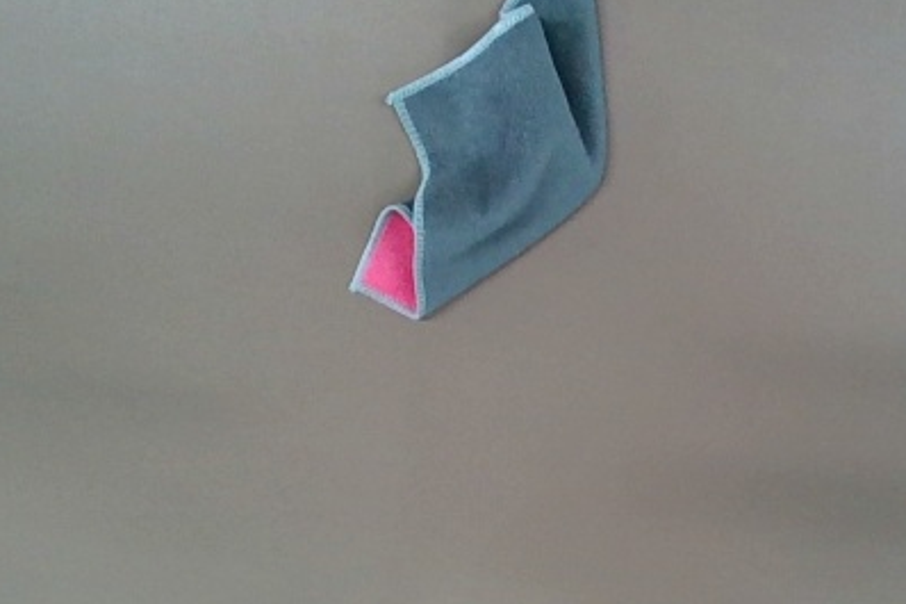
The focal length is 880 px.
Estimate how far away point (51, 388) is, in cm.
60.3
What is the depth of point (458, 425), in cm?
60.9
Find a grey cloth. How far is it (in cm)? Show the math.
Position in the image: (504, 124)
Edge pixels: (360, 293), (597, 25)
Apparent size = sqrt((597 - 360)^2 + (293 - 25)^2) = 358 px
Physical size: about 22.8 cm
Depth = focal length * physical size / apparent size = 880 * 22.8 / 358 = 56.0 cm
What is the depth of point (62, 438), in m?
0.613
